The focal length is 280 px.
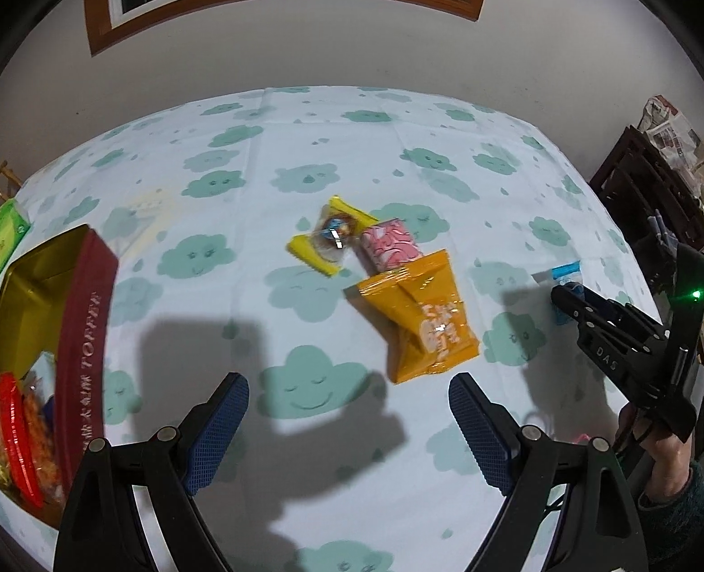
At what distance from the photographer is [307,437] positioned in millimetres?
144

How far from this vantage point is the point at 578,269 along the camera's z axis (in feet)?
0.645

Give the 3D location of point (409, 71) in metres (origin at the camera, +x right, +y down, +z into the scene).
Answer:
(0.235, -0.885, 0.876)

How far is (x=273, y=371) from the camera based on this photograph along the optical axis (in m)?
0.162

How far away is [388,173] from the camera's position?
0.270 metres

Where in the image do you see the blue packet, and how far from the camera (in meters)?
(563, 276), 0.197 meters

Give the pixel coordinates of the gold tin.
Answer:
[87, 309]

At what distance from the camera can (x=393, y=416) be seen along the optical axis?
0.154m

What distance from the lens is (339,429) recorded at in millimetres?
148

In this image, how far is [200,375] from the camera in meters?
0.154

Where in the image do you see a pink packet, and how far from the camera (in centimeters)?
(389, 246), 18.8 centimeters

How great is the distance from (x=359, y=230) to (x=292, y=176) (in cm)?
10.7

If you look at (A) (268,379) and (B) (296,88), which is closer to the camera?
(A) (268,379)

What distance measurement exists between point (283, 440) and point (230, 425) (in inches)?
2.71

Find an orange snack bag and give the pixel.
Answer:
(418, 316)

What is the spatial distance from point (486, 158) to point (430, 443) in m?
0.354

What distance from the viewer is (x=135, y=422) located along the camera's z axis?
12.9 cm

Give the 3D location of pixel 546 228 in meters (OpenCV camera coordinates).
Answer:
(0.228, -0.070, 0.264)

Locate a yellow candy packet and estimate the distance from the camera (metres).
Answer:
(330, 235), 0.193 metres

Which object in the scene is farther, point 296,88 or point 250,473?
point 296,88

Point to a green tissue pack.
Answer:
(6, 237)

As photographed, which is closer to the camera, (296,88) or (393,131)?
(393,131)

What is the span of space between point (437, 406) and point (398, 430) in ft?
0.100
